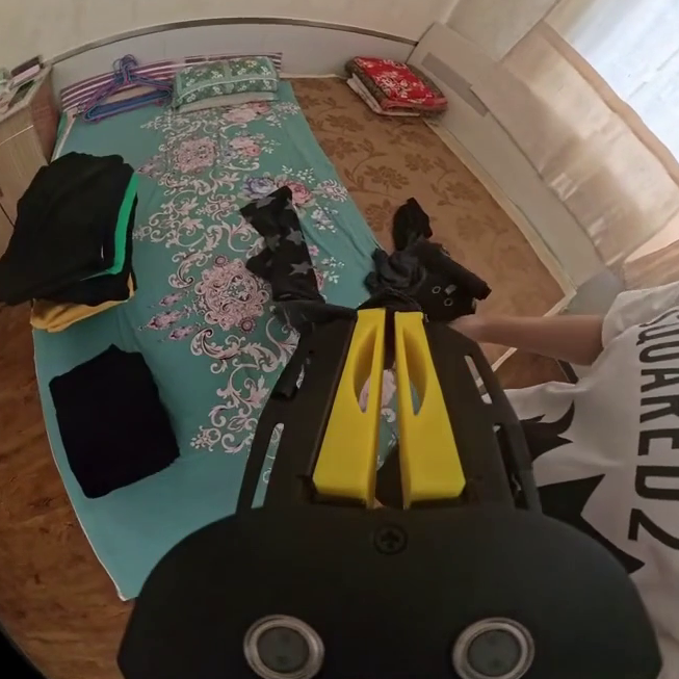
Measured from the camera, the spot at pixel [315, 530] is 5.3 centimetres away.
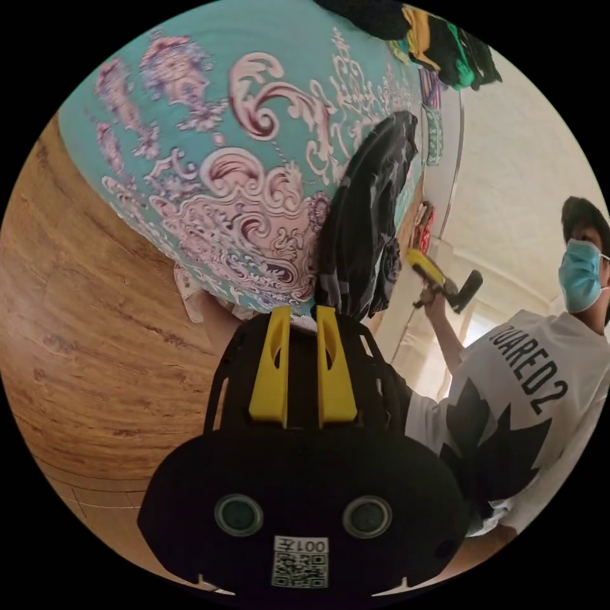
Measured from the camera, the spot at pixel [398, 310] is 176.2 centimetres away.
